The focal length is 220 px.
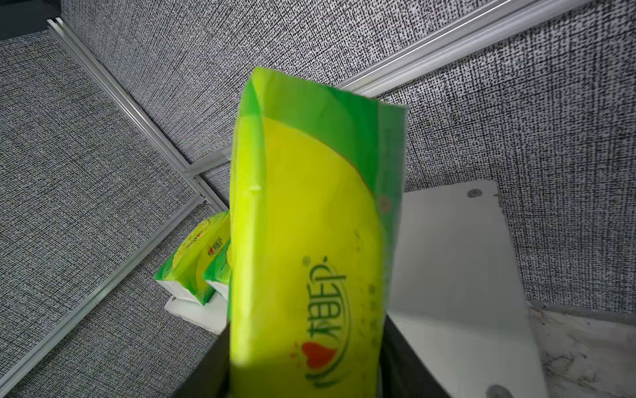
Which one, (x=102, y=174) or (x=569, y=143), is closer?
(x=569, y=143)

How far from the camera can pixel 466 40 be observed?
22.5 cm

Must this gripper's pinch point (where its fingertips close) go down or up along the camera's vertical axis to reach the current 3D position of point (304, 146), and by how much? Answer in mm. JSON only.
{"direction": "up", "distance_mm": 62}

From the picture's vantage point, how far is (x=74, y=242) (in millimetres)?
575

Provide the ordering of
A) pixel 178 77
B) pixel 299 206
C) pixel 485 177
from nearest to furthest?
pixel 299 206
pixel 485 177
pixel 178 77

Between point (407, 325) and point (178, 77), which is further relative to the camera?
point (178, 77)

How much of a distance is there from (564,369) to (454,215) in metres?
0.359

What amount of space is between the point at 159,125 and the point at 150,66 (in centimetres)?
21.3

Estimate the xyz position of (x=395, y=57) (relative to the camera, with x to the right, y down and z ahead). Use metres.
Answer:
(0.105, -0.154, 0.272)

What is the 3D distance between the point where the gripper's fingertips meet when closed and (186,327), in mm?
867

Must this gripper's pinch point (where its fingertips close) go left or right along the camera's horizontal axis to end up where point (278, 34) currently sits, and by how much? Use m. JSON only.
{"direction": "left", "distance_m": 0.050}

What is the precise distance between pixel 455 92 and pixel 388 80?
0.297 ft

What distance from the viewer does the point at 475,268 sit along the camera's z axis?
17.3 centimetres

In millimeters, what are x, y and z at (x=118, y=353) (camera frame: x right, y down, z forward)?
(-531, 417, 619)

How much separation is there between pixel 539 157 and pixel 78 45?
103.3cm

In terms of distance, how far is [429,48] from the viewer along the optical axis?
244 mm

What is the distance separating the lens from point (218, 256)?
0.939ft

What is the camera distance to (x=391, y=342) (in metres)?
0.074

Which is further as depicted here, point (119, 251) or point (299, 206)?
point (119, 251)

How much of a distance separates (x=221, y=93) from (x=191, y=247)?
320 mm

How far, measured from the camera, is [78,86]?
1.989ft

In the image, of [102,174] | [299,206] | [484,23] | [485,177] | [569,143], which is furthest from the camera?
[102,174]

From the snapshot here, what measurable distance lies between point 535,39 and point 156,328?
3.290ft

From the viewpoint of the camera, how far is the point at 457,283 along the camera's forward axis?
17.3 cm

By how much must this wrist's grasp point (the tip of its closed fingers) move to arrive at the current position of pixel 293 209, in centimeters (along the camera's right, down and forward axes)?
(-0.5, -4.7, -3.7)

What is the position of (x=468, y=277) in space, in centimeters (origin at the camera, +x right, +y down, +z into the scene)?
(12.3, 6.1, 17.1)

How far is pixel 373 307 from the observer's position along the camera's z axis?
6.2 centimetres
